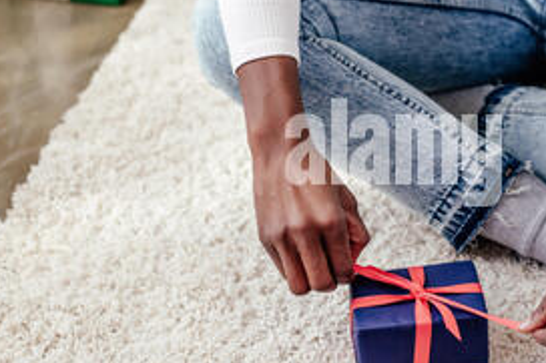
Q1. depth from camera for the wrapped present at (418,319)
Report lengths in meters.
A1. I'd say 0.990 m.

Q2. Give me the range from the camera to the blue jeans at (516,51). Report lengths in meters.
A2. Roughly 1.186 m from the viewpoint.

